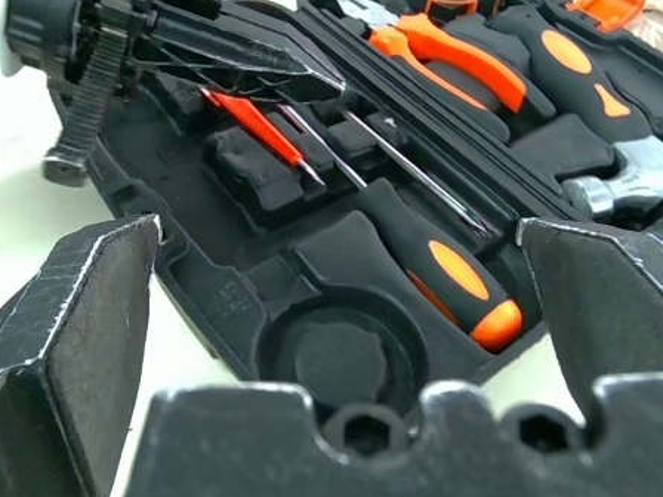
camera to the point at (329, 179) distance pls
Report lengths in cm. 24.9
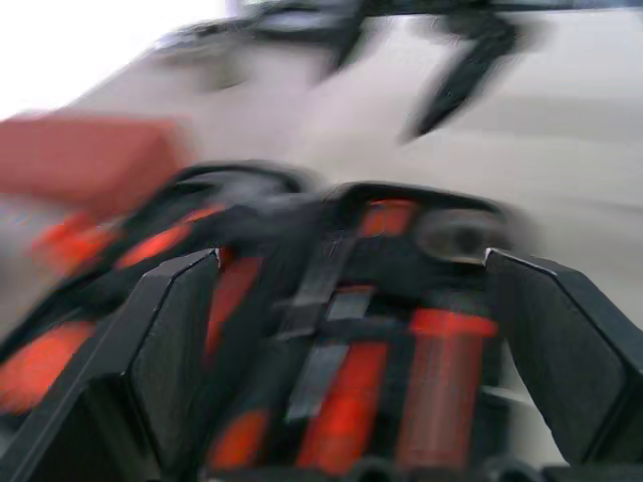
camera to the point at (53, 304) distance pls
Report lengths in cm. 25.7
